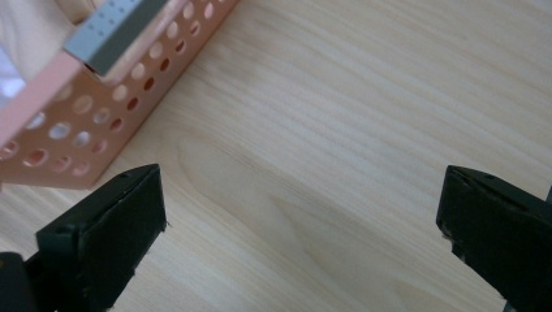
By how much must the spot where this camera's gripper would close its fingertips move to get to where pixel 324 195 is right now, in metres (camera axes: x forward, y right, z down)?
(0.061, 0.021, 0.018)

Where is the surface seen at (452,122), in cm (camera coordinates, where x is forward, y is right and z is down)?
(18.5, 11.6, -2.2)

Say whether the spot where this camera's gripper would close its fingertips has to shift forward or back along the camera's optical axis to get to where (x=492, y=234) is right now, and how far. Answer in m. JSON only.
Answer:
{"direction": "back", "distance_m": 0.045}

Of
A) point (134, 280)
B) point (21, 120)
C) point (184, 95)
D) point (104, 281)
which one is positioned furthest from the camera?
point (184, 95)

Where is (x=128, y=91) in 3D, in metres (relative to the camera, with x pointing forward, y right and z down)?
(0.149, -0.078, -0.034)

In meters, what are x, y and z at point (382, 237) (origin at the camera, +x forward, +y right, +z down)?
(0.168, 0.063, 0.049)

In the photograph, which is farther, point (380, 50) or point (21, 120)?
point (380, 50)

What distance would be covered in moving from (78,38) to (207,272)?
130mm

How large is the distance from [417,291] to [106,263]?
0.537 feet

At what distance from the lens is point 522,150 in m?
0.18

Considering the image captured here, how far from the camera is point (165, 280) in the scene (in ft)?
0.53

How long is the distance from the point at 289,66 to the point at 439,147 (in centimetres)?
11.1

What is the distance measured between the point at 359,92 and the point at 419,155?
0.182 ft

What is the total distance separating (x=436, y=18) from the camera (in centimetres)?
20.3

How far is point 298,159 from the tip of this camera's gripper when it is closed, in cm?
6.6

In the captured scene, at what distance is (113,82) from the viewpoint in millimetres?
135

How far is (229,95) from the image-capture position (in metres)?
0.19

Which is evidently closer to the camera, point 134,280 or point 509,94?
point 134,280

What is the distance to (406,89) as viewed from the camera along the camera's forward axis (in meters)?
0.19

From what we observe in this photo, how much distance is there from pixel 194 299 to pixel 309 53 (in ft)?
0.56

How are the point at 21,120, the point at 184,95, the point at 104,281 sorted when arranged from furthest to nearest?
the point at 184,95 → the point at 21,120 → the point at 104,281

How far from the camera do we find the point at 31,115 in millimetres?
96

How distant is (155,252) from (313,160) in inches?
4.28

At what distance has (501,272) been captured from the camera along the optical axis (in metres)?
0.07

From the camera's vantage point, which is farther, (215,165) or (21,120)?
(215,165)

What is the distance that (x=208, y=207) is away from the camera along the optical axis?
0.17 meters

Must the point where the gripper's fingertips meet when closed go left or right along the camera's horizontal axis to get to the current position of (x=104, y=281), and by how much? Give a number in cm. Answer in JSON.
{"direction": "left", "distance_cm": 4.7}
